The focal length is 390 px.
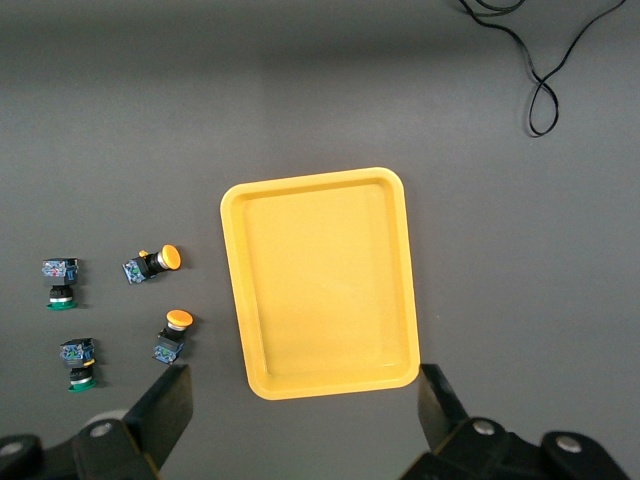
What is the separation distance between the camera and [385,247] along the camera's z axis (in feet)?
1.933

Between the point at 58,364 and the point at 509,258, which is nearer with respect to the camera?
the point at 509,258

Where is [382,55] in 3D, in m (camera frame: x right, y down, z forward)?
(0.087, -0.269, 0.557)

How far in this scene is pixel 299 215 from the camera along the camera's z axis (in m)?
0.587

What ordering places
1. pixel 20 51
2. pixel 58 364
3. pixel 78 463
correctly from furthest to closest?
pixel 58 364 → pixel 20 51 → pixel 78 463

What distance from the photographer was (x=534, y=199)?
1.882ft

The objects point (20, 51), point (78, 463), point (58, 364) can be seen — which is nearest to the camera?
point (78, 463)

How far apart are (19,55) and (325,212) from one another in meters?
0.514

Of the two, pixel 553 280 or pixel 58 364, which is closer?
pixel 553 280

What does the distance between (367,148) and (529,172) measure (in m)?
0.243

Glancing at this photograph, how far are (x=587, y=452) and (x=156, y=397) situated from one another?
121 millimetres

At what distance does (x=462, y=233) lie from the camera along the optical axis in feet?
1.915

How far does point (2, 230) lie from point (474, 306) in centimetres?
75.1

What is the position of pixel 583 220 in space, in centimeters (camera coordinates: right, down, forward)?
(39.1, -3.2, 57.5)

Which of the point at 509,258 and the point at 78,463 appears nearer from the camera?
the point at 78,463

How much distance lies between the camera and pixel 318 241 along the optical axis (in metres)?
0.591

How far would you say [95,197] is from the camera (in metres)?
0.596

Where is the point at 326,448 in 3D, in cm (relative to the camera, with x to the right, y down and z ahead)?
(0.6, 34.1, 63.3)

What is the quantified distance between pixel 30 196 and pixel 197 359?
0.366 metres

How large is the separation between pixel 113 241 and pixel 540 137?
0.666m

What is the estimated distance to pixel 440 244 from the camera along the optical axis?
1.925 feet

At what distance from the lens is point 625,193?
0.568 meters

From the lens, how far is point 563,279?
1.924 feet
